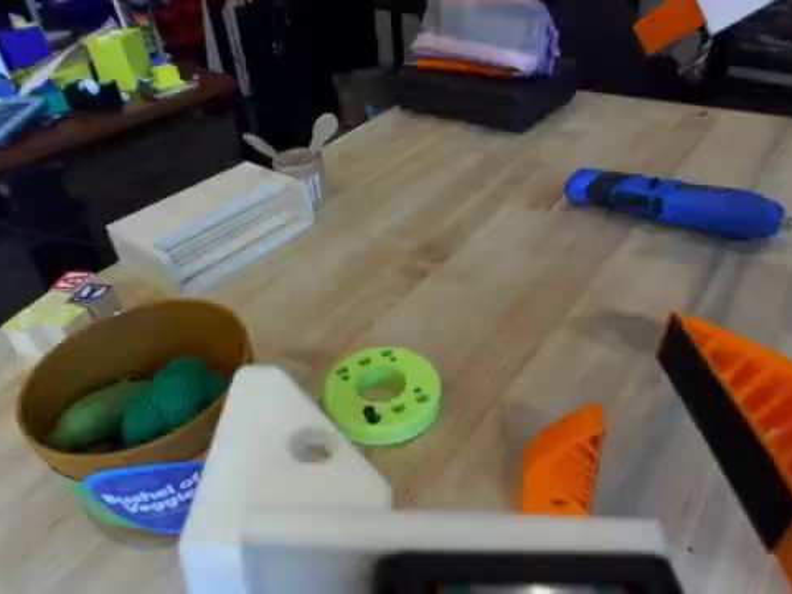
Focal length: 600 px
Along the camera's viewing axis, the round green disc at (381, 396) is 46.1 centimeters out.
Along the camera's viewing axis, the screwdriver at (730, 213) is 57.3 centimeters out.
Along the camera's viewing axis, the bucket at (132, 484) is 33.0 centimeters out.
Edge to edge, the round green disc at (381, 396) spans 8.5 centimeters.
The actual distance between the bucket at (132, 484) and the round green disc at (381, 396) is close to 19.1 centimeters.
